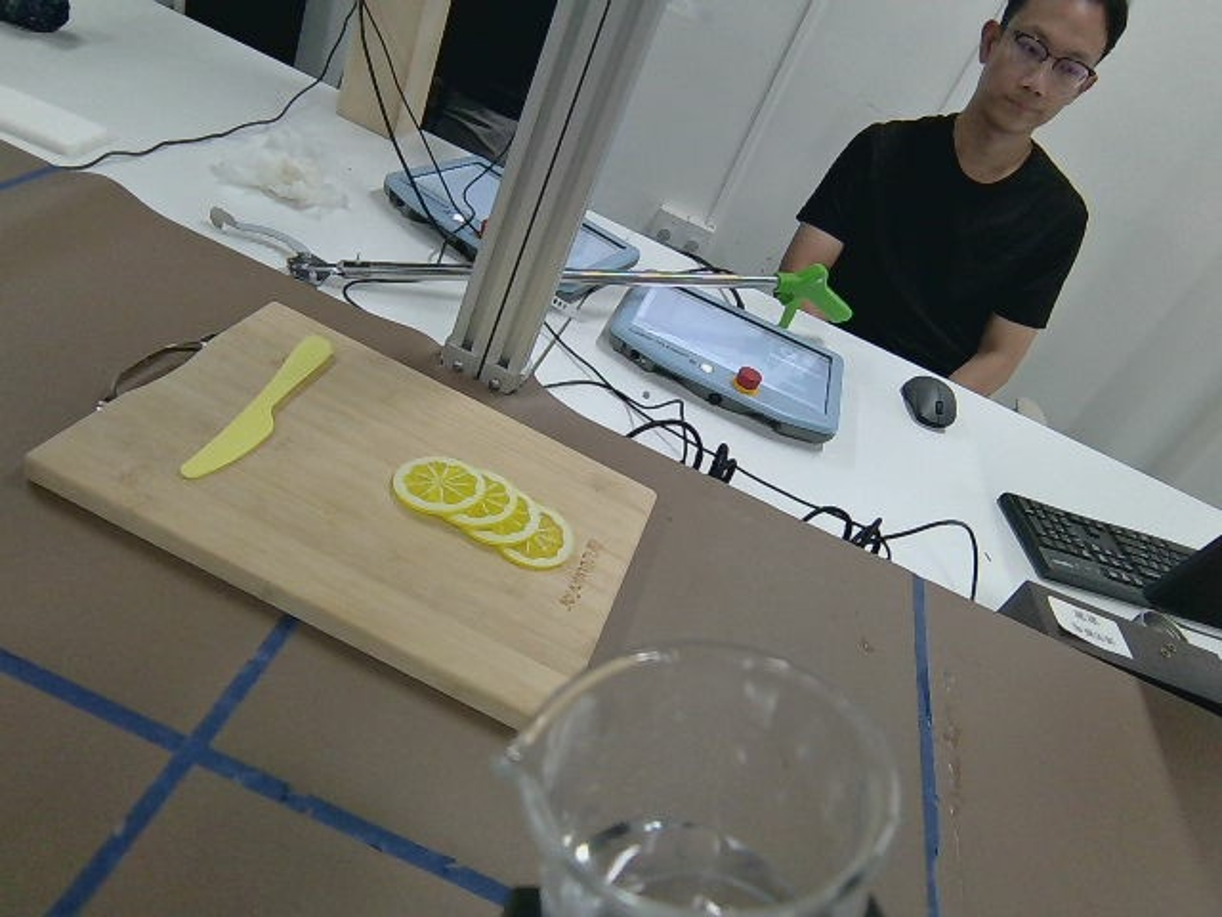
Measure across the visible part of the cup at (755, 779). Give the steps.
True span: about 6.3 cm
Edge pixels: (514, 779), (896, 779)
Apparent span = 896 - 514 = 382 px
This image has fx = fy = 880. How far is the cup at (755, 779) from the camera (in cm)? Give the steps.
Distance from the camera = focal length * true span / apparent span = 880 * 6.3 / 382 = 14.5 cm
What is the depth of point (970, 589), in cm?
94.9
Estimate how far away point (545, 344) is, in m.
1.013
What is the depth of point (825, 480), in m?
1.008
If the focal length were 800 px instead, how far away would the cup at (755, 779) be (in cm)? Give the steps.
Distance from the camera = focal length * true span / apparent span = 800 * 6.3 / 382 = 13.2 cm
